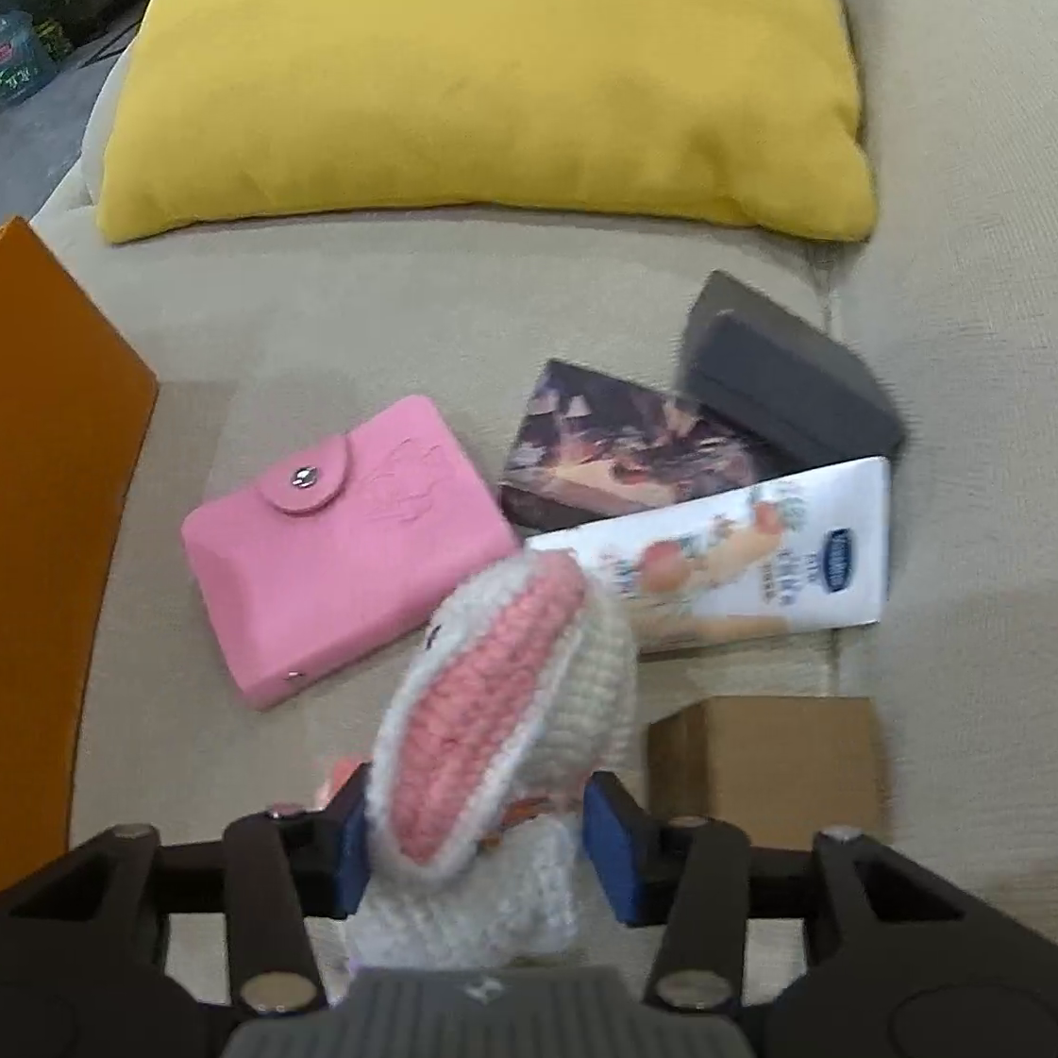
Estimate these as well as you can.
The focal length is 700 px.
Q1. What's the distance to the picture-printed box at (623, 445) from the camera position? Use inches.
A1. Maybe 9.0 in.

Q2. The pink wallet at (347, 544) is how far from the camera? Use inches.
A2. I'd say 8.8 in.

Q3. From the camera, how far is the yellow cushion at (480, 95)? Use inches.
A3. 9.6 in.

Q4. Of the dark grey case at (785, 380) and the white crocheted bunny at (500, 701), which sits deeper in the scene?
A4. That's the dark grey case.

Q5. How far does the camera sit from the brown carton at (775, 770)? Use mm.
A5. 176 mm from the camera.

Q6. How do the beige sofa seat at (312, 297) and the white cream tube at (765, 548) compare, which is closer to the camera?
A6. The white cream tube is nearer the lens.

